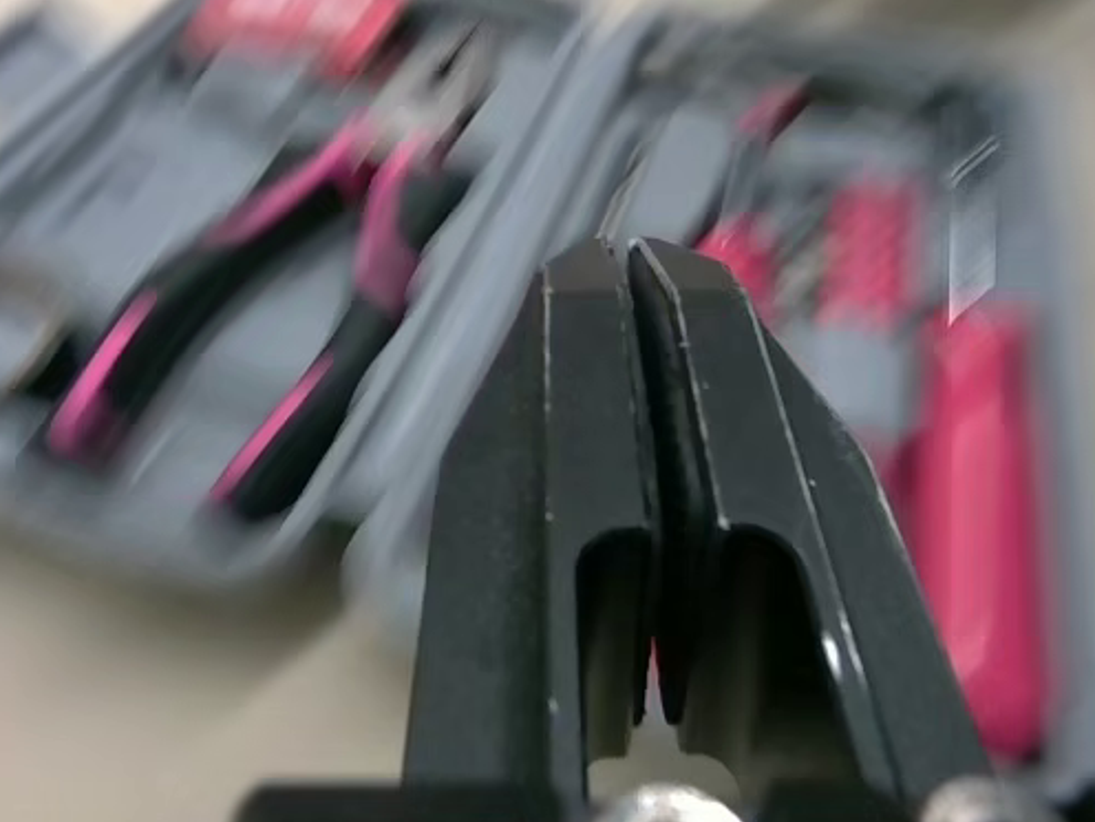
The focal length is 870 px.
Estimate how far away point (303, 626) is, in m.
0.151
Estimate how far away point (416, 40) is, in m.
0.274
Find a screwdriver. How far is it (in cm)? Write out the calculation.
Location: (974, 456)
Endpoints: (920, 430), (1035, 425)
Apparent span = √((1035 − 920)² + (430 − 425)²) = 115 px
True span ≈ 2.3 cm
Distance = focal length × true span ÷ apparent span = 870 × 2.3 ÷ 115 = 17.4 cm
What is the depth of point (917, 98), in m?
0.266
